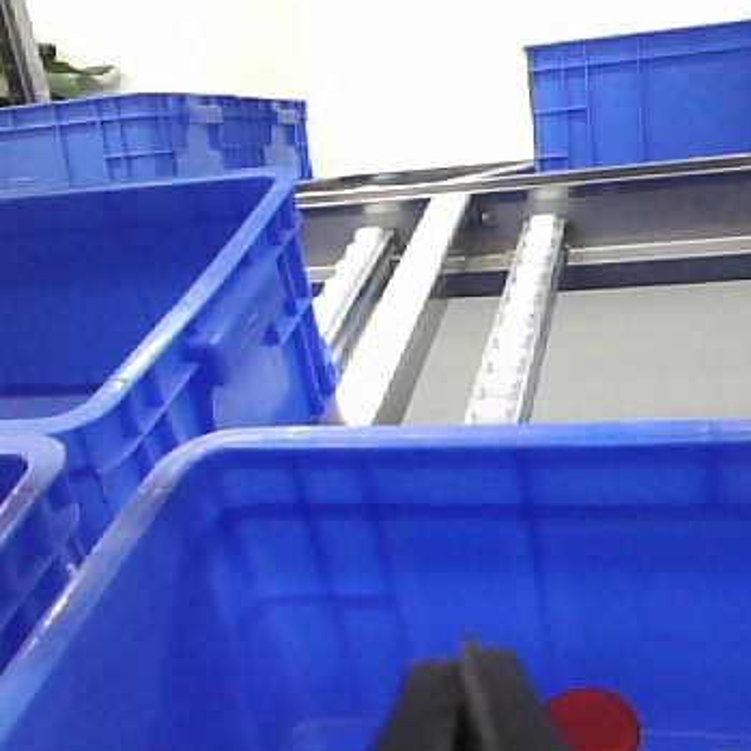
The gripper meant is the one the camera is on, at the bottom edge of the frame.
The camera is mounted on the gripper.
In the plane normal to the approach direction, the tool must move to align with the small dark red round button at 597,734 by 52 millimeters to the right and 154 millimeters down.
Projected onto the approach axis, the distance from the fingertips to the small dark red round button at 597,734 comes to 213 millimeters.
